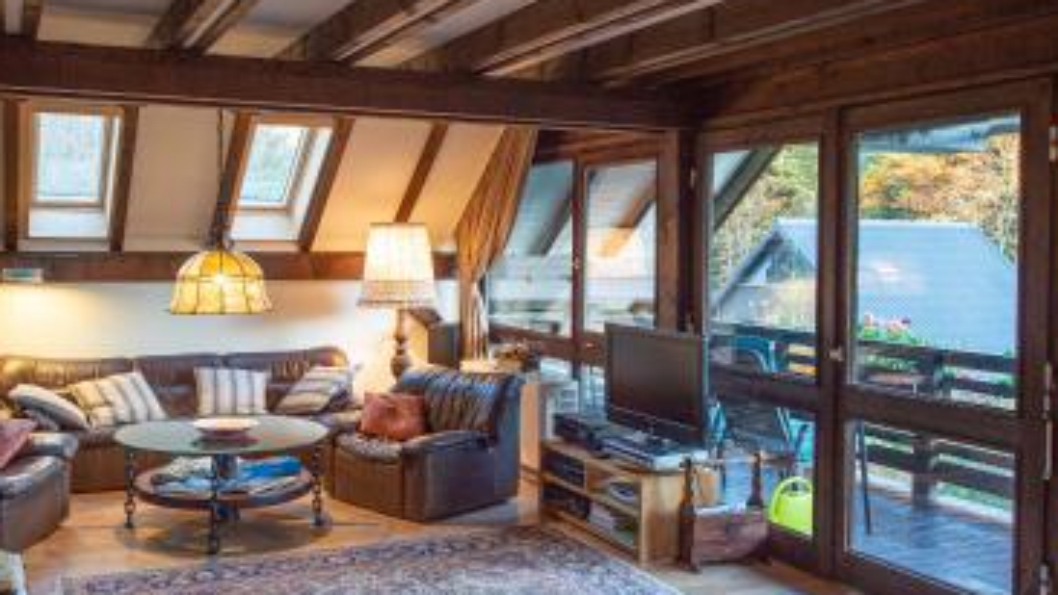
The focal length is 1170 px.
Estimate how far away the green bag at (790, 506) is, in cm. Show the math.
Opposite edges: (800, 475), (800, 535)
Physical span ≈ 30.4 cm
Apparent span = 535 - 475 = 60 px
Distance = focal length * physical span / apparent span = 1170 * 30.4 / 60 = 592.8 cm
